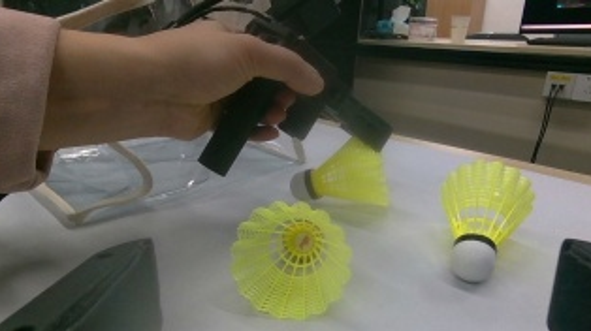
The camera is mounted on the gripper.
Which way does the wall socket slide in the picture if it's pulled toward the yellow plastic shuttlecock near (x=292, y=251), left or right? left
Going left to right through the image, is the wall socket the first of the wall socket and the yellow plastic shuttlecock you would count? no
